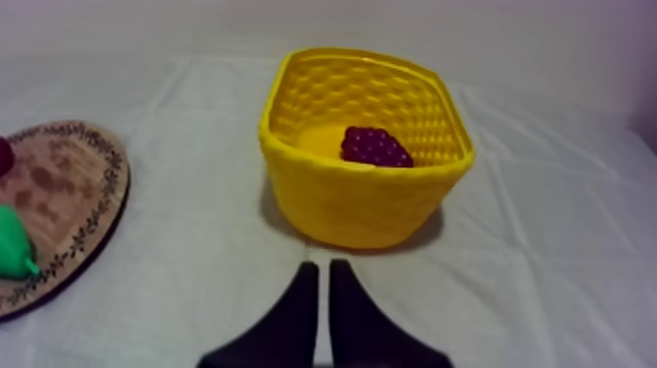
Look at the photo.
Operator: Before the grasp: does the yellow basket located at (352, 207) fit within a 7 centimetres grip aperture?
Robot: no
